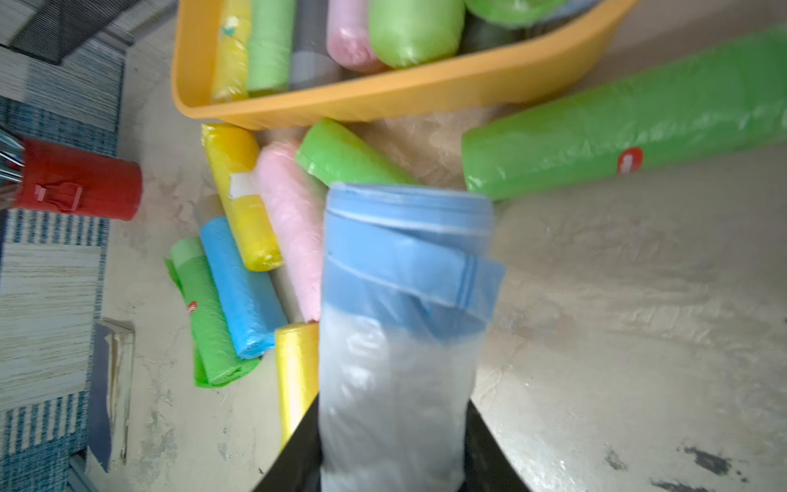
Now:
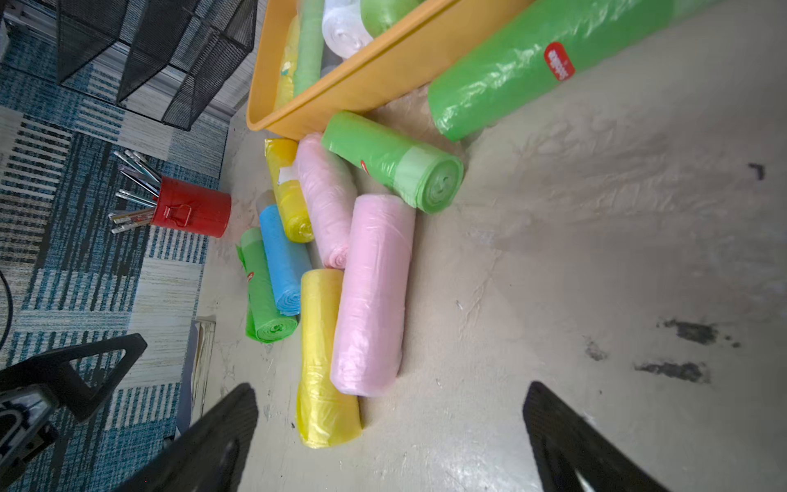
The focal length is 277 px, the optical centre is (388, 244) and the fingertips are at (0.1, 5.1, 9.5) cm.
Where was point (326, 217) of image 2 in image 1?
[311, 269]
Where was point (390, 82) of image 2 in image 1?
[397, 107]
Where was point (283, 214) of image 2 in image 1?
[242, 240]
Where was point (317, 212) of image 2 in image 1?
[297, 258]
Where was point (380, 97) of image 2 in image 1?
[379, 115]
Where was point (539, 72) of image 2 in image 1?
[600, 164]
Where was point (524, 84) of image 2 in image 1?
[579, 170]
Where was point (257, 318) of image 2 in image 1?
[209, 364]
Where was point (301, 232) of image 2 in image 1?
[265, 263]
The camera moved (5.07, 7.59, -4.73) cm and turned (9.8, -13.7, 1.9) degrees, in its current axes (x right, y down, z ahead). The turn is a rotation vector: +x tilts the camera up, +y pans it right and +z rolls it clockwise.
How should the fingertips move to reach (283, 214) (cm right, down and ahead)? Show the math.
In image 1: (242, 240)
Lens distortion: small
Without the rotation = (242, 240) rotated by (-9.8, 13.7, -1.9) degrees = (318, 290)
Shift in y = 290 - 214 = 76 px
Pixels from centre = 290 - 244 = 46 px
Depth = (focal length · move down - pixels from centre · move ahead) / shift = (277 · 7.59 - 46 · (-4.73)) / 76 = (2102.43 - (-217.58)) / 76 = 2320.01 / 76 = 30.5 cm
Right of the camera ≈ -11.5 cm
Down from the camera ≈ -3.1 cm
From the fingertips = (right, down, depth) - fingertips = (-11.5, -3.1, 30.5) - (0.1, 5.1, 9.5) = (-11.6, -8.2, 21.0) cm
Between the fingers? no
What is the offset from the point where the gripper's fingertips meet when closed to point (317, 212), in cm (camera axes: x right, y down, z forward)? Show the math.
In image 1: (297, 258)
Lens distortion: small
Without the rotation = (297, 258) rotated by (-9.8, 13.7, -1.9) degrees = (366, 307)
Shift in y = 307 - 212 = 95 px
Pixels from centre = 307 - 244 = 63 px
Depth = (focal length · move down - pixels from centre · move ahead) / shift = (277 · 7.59 - 63 · (-4.73)) / 95 = (2102.43 - (-297.99)) / 95 = 2400.42 / 95 = 25.3 cm
Right of the camera ≈ -6.4 cm
Down from the camera ≈ -2.7 cm
From the fingertips = (right, down, depth) - fingertips = (-6.4, -2.7, 25.3) - (0.1, 5.1, 9.5) = (-6.5, -7.8, 15.8) cm
Between the fingers? no
